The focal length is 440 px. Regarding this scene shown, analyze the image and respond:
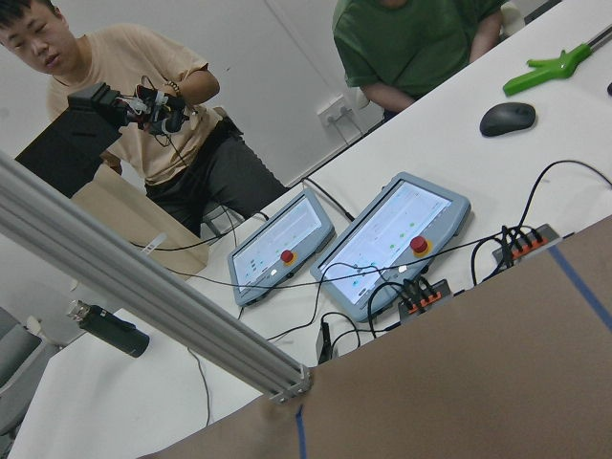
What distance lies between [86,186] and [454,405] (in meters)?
0.997

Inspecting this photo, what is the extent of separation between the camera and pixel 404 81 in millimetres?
1459

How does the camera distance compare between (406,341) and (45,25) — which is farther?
(45,25)

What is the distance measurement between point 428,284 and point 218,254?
0.757m

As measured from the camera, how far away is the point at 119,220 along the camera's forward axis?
1181mm

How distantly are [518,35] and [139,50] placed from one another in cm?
107.6

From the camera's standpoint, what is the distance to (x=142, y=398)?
1086 millimetres

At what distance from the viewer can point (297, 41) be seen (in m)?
2.176

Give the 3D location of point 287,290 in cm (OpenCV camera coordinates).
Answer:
(-4.5, 14.0, 99.4)

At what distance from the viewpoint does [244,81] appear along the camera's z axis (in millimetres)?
2262

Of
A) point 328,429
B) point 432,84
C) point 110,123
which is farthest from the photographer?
point 432,84

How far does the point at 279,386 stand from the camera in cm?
62.5

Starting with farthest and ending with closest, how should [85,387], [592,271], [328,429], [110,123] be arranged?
1. [85,387]
2. [110,123]
3. [328,429]
4. [592,271]

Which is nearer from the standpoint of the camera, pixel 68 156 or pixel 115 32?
pixel 68 156

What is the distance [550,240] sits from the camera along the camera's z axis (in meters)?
0.637

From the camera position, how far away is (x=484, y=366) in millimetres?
503

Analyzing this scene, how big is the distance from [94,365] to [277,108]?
5.068 feet

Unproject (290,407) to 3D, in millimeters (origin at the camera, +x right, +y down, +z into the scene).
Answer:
(-24, 260, 638)

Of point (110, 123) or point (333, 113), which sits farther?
point (333, 113)

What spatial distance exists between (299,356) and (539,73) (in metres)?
0.736

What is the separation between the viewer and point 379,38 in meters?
1.360

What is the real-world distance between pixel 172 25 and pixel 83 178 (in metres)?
1.286

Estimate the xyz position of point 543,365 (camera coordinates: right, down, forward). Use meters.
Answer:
(0.249, 0.145, 0.465)
